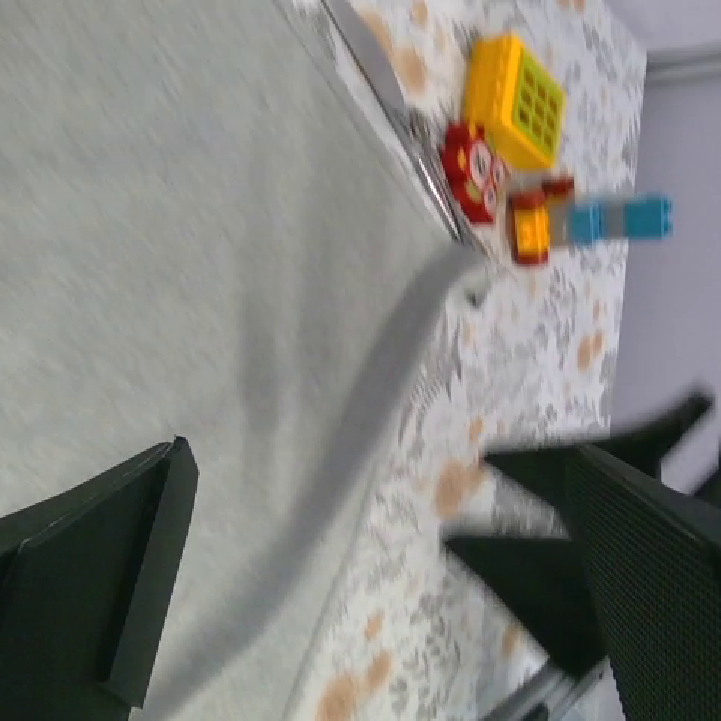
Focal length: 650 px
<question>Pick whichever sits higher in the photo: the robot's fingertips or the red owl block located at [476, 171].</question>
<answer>The red owl block located at [476, 171] is higher in the photo.</answer>
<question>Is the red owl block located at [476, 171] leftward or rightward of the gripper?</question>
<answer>For the red owl block located at [476, 171], it's right.</answer>
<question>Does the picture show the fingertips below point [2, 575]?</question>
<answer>No.</answer>
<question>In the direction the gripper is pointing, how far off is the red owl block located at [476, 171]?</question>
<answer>The red owl block located at [476, 171]: 31.4 centimeters.</answer>
